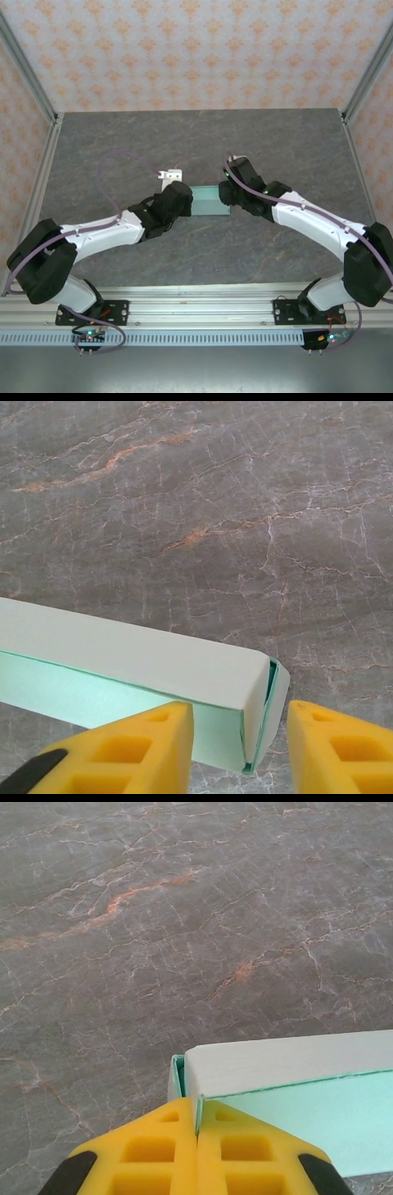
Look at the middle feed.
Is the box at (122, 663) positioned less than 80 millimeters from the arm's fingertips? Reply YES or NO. YES
